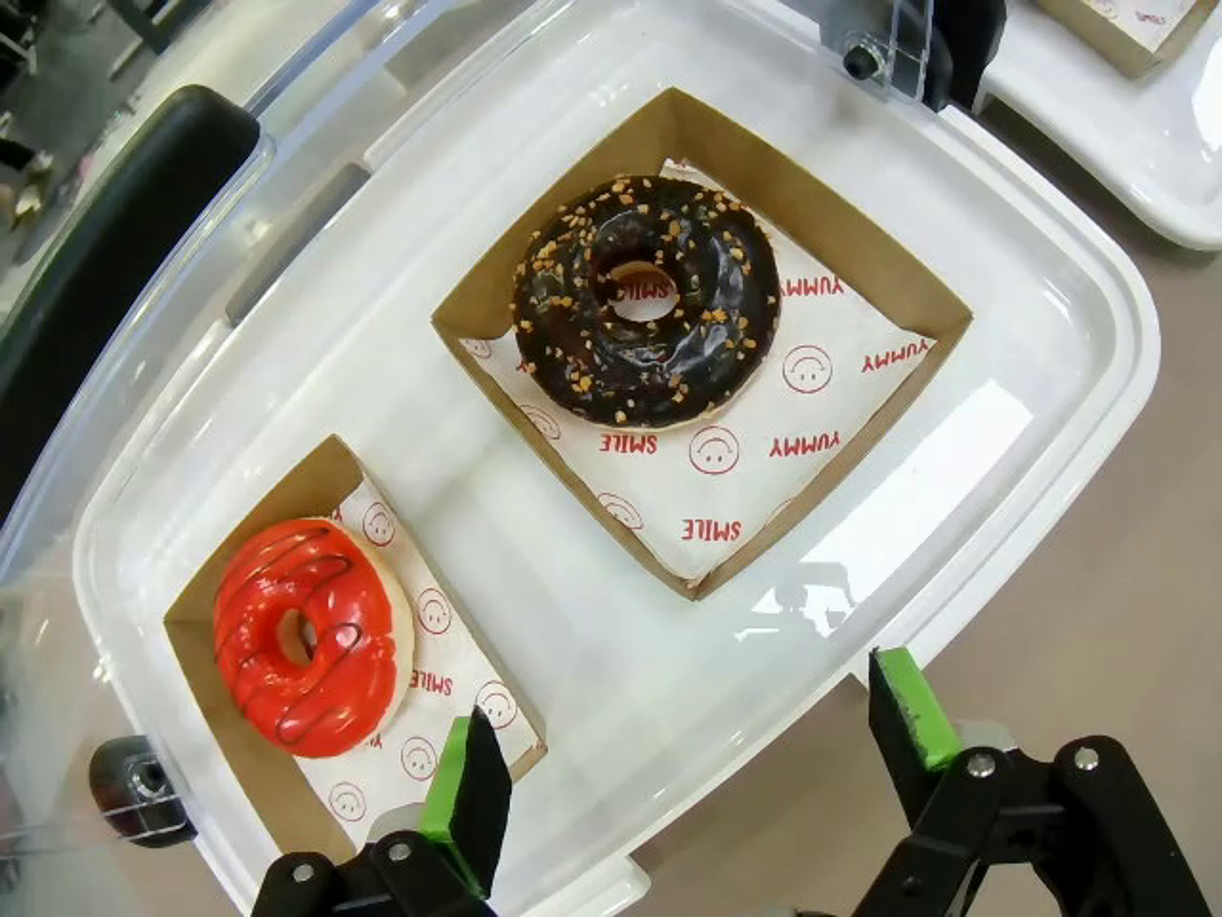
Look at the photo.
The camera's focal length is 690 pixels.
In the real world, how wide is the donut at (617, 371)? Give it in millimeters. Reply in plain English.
To fit around the donut at (617, 371), the fingers should spread 91 mm.
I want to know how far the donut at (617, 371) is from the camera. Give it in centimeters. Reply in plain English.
The donut at (617, 371) has a depth from the camera of 22.4 cm.
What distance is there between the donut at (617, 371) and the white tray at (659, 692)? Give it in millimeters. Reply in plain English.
The distance of the donut at (617, 371) from the white tray at (659, 692) is about 112 mm.
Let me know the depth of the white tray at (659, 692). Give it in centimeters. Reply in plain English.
Relative to the camera, the white tray at (659, 692) sits at a depth of 23.4 cm.
